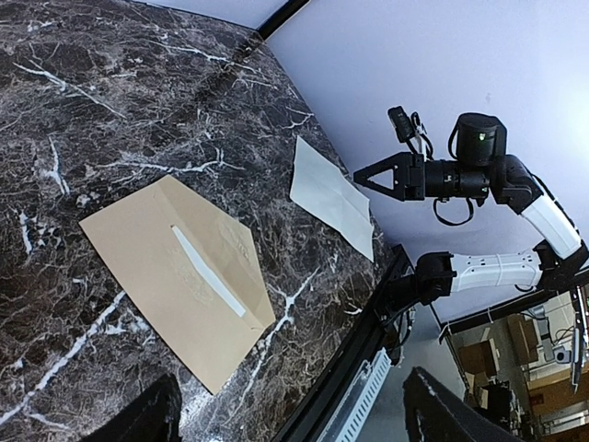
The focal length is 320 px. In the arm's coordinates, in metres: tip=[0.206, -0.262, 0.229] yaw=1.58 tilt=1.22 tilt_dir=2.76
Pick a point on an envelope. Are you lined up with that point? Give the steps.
Envelope: pixel (180, 257)
Going straight down, the gripper lands at: (111, 391)
Offset right in the image ≈ 0.044 m
Offset up in the image ≈ 0.151 m
Image right, in the arm's axes = (cos(yaw), sin(yaw)) = (cos(1.58), sin(1.58)) = (-0.009, 1.000)
Image up, in the arm's axes = (-sin(yaw), cos(yaw)) = (-1.000, -0.009)
Move = offset right * image right + offset up * image up = 0.044 * (-0.009, 1.000) + 0.151 * (-1.000, -0.009) = (-0.151, 0.043) m
Goal = tip + move = (0.206, -0.262) + (-0.151, 0.043) = (0.055, -0.219) m
Length of the move = sqrt((-0.151)^2 + 0.043^2) = 0.157 m
Lined up (within 0.02 m)? 0.157 >= 0.02, so no
